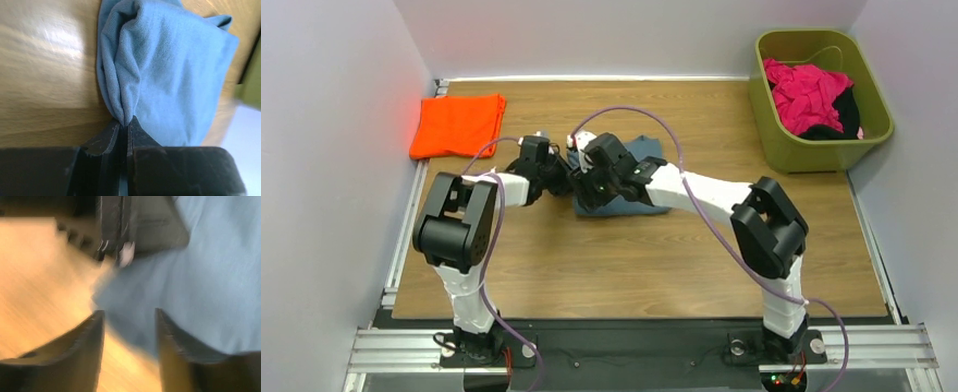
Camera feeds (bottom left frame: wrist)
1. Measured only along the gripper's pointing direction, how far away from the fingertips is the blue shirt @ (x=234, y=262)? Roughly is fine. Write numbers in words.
six centimetres
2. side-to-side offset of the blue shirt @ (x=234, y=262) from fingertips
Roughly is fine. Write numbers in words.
nine centimetres to the right
